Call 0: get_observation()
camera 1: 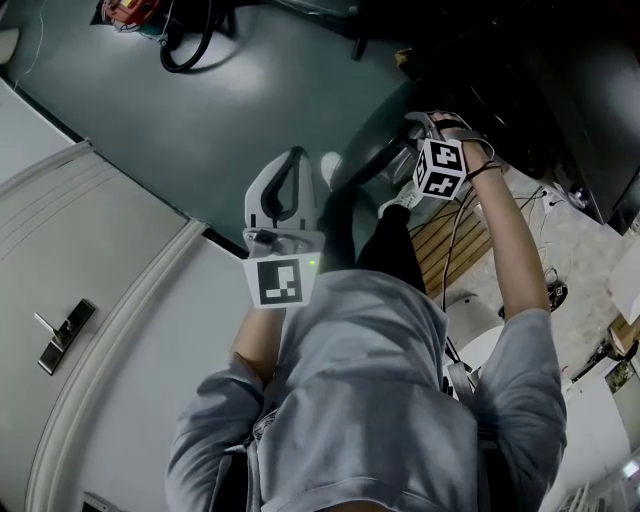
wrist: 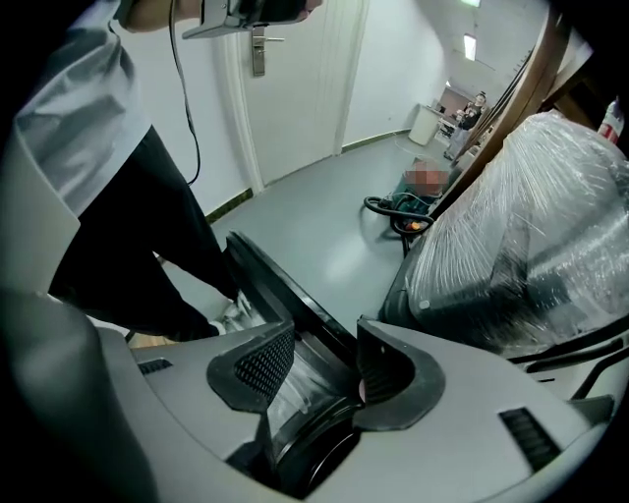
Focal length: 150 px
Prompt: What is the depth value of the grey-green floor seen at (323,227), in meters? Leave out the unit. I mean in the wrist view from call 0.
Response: 1.01

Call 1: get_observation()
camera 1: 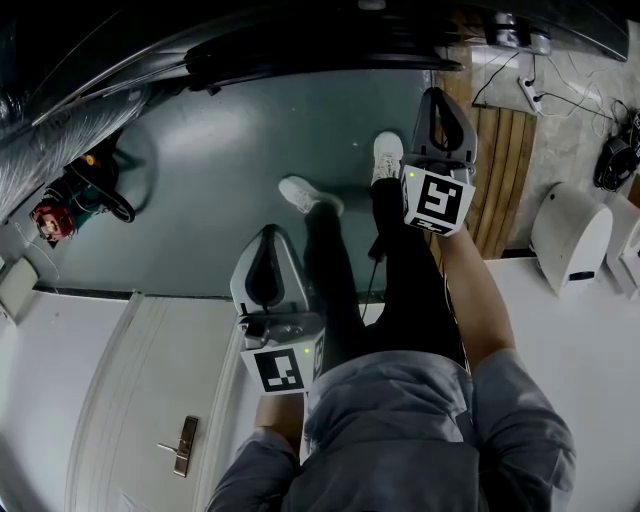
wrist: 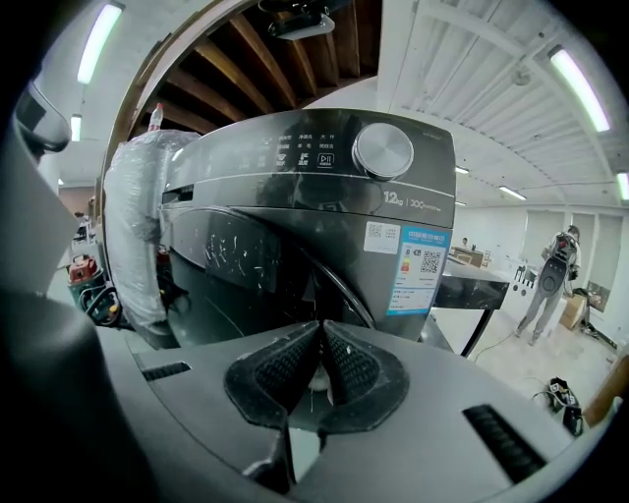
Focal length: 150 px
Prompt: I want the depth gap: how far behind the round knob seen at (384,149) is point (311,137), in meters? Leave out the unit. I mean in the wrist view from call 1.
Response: 0.02

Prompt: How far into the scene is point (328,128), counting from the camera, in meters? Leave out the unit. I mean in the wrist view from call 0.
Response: 1.15

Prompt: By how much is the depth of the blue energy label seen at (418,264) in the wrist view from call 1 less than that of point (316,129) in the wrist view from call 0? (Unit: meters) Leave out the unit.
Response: 0.93

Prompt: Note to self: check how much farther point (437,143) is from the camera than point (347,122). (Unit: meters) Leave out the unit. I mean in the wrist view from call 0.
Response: 1.33

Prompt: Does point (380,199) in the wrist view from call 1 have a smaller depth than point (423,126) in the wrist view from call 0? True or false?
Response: true

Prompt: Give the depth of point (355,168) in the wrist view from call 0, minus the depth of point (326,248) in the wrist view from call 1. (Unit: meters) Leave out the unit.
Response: 1.26

